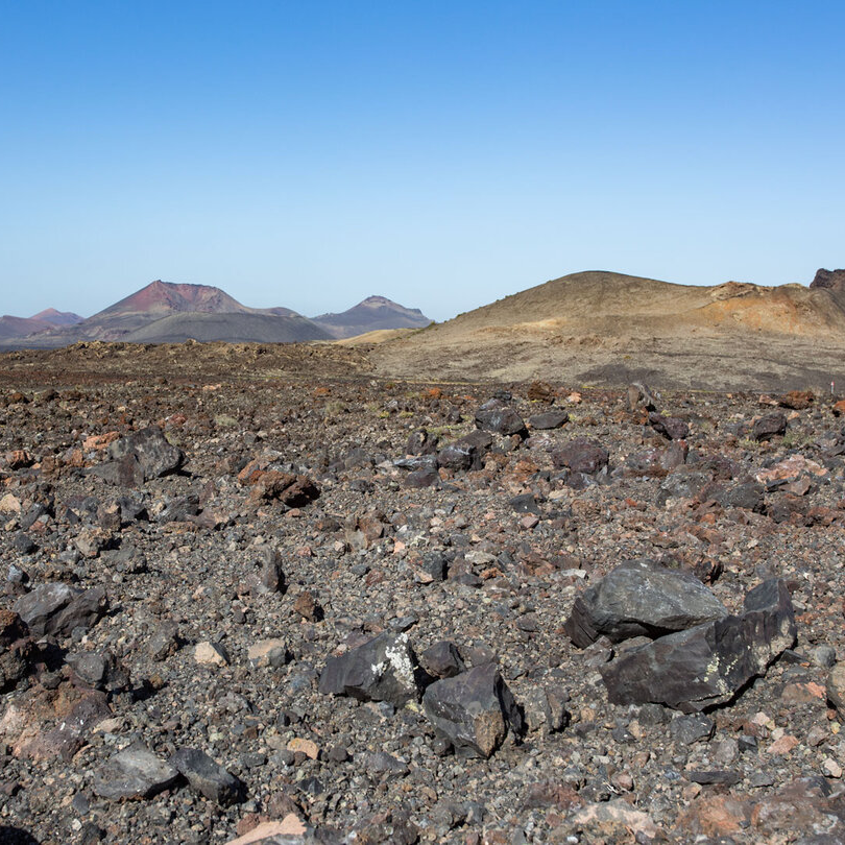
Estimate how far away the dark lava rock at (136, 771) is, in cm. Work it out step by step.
Opposite edges: (95, 773), (179, 774)
True size ≈ 37.8 cm
Apparent size = √((179 − 95)² + (774 − 773)²) = 84 px
Focal length ≈ 840 px
Distance from the camera = focal length × true size ÷ apparent size = 840 × 37.8 ÷ 84 = 378.0 cm
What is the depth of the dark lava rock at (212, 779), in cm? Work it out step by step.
Opposite edges: (175, 751), (240, 801)
True size ≈ 36.1 cm
Apparent size = √((240 − 175)² + (801 − 751)²) = 82 px
Distance from the camera = focal length × true size ÷ apparent size = 840 × 36.1 ÷ 82 = 369.8 cm
